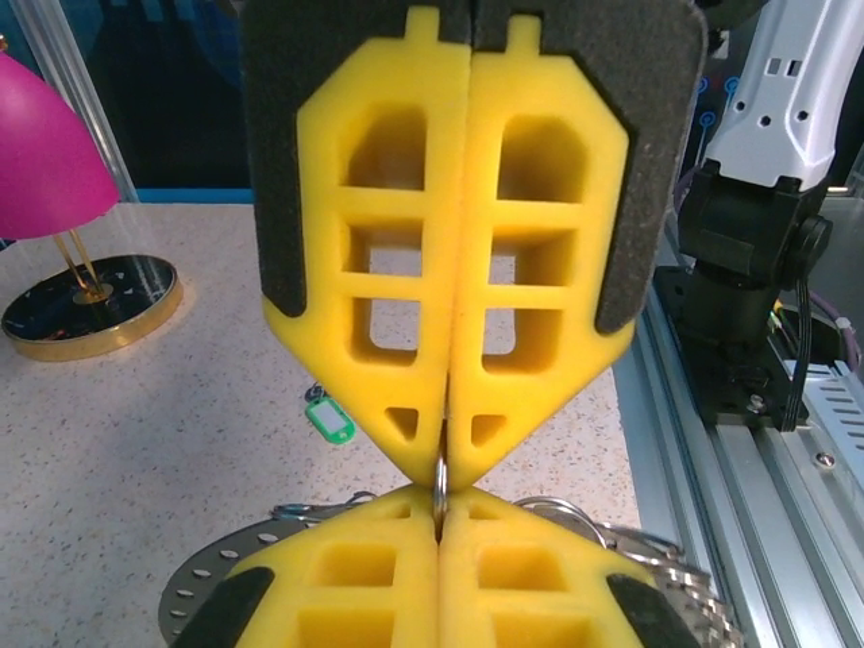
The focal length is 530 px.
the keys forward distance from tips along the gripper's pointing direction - 242 mm.
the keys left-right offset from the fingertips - 81 mm left.
